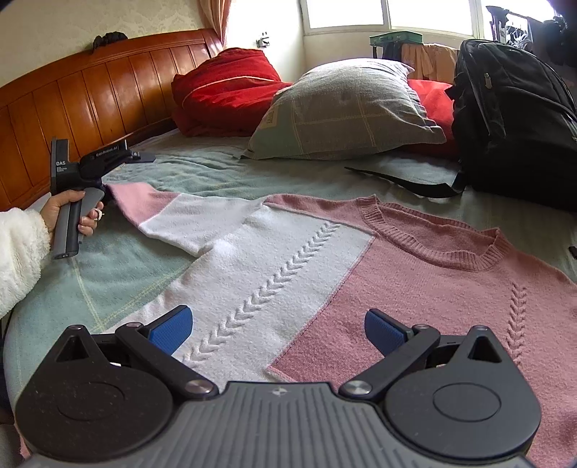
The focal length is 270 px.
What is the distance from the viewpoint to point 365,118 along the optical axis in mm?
472

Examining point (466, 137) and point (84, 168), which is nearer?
point (84, 168)

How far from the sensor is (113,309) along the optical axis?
25.7 cm

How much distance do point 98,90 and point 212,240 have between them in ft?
3.63

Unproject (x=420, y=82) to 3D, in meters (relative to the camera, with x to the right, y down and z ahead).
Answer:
(0.519, -0.600, 0.745)

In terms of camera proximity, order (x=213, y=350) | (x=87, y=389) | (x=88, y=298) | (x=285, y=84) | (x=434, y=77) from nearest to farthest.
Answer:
(x=87, y=389), (x=213, y=350), (x=88, y=298), (x=285, y=84), (x=434, y=77)

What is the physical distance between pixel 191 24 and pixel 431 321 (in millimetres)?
1759

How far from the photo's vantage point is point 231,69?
923 mm

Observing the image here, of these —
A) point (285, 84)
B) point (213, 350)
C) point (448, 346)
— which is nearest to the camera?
point (448, 346)

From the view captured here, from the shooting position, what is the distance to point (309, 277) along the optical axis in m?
0.26

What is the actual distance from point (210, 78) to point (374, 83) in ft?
2.27

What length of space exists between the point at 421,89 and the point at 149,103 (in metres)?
1.18

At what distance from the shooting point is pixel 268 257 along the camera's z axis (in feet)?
0.97

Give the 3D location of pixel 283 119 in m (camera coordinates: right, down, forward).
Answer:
(0.012, -0.293, 0.570)

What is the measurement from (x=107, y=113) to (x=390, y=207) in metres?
1.20

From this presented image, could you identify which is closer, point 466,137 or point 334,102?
point 466,137

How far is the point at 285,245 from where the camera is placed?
310mm

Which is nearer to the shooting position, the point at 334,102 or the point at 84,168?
the point at 84,168

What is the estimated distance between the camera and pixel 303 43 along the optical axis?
200.7 cm

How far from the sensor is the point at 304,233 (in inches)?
12.88

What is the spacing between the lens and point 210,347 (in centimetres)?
20.6

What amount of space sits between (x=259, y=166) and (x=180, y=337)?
49.9 cm

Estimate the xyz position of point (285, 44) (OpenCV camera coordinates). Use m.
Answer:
(0.053, -1.754, 1.834)
